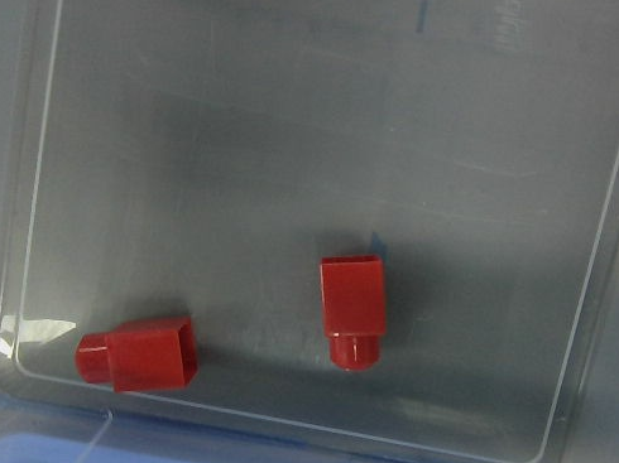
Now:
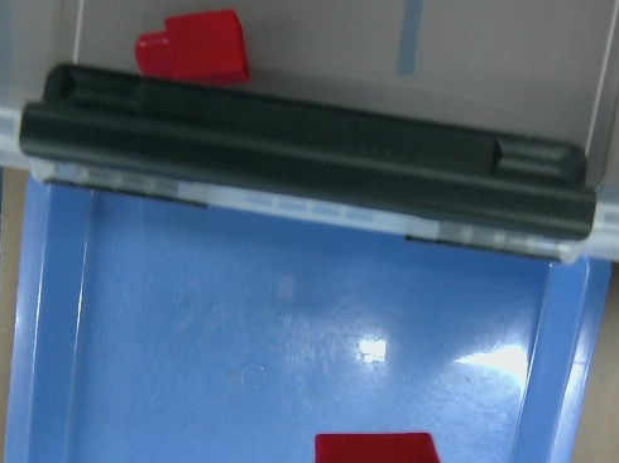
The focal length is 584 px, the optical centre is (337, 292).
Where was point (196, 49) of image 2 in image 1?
[139, 367]
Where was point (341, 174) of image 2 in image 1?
out of view
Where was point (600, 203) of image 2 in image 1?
out of view
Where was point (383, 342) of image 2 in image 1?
out of view
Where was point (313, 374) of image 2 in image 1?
out of view
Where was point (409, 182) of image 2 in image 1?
out of view
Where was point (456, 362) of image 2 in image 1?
out of view
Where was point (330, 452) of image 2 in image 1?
moved
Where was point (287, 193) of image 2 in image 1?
out of view
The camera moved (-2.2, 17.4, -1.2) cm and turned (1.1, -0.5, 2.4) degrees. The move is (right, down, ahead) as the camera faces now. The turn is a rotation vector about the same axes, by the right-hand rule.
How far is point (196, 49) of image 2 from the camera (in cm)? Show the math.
In image 1: (139, 367)
Lens distortion: small
With the camera's turn undone = (139, 367) rotated by (-1.1, 0.5, -2.4) degrees = (148, 386)
Shift in y = 386 - 49 = 337 px
Pixels from centre = 386 - 292 = 94 px
Depth = (focal length * move down - pixels from centre * move ahead) / shift = (584 * 17.4 - 94 * (-1.2)) / 337 = (10161.6 - (-112.8)) / 337 = 10274.4 / 337 = 30.5 cm
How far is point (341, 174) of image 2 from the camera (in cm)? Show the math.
In image 1: out of view, so can't triangulate
Depth by eye ~ 18.1 cm
